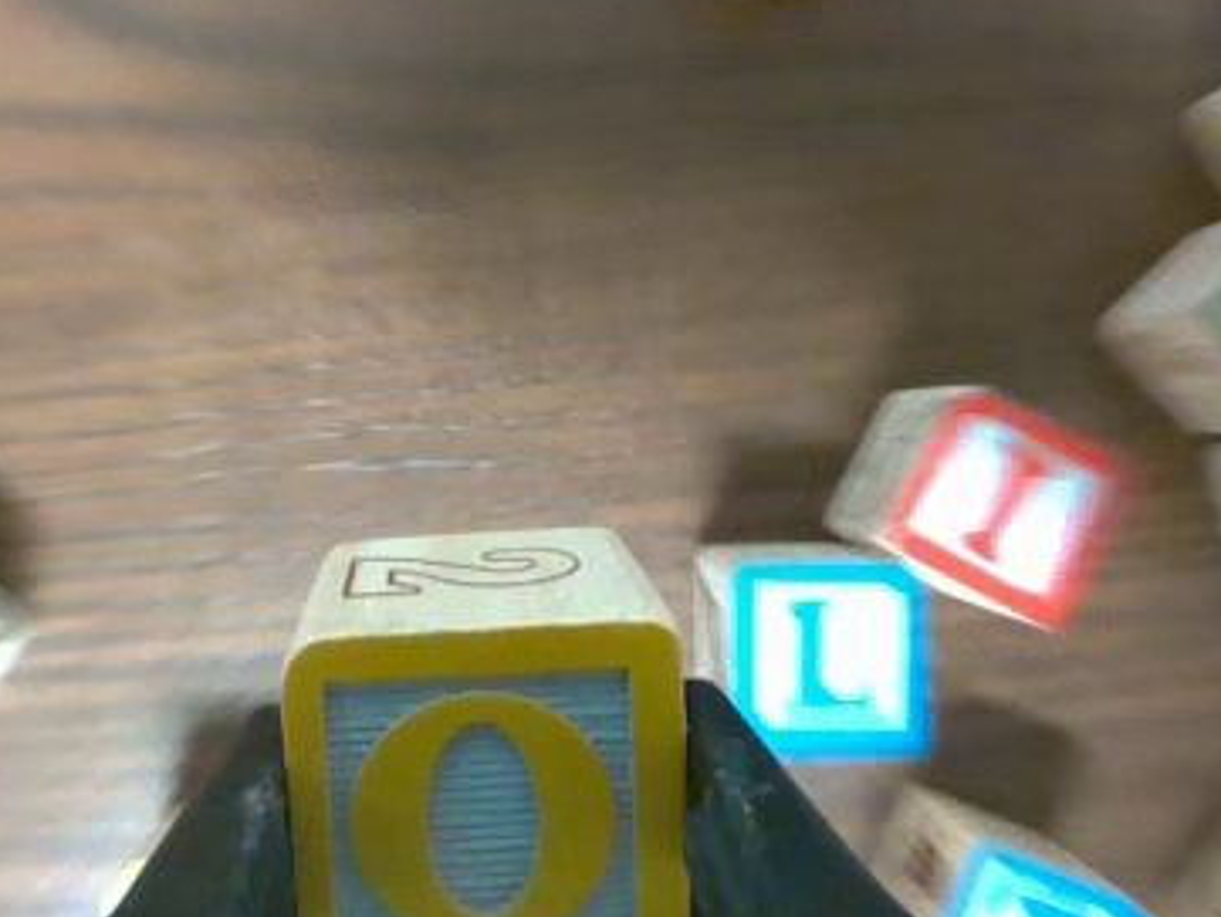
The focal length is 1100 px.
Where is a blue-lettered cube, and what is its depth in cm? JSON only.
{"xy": [813, 610], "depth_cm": 17.8}
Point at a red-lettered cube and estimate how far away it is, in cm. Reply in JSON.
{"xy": [979, 488], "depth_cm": 17.8}
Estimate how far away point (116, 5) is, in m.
0.213
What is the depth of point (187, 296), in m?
0.211
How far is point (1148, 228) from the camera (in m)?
0.211
